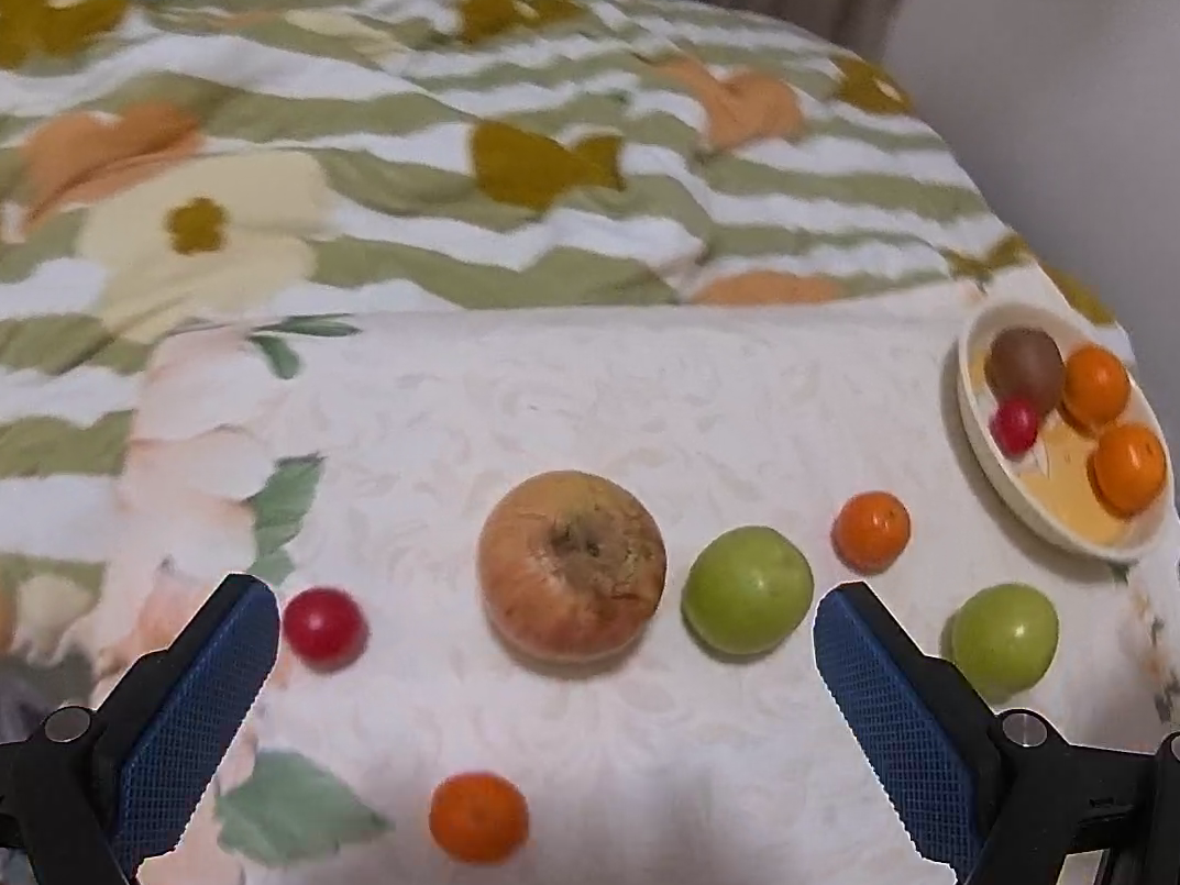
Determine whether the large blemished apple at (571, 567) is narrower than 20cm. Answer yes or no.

yes

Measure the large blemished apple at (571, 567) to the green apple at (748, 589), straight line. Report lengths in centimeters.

7.5

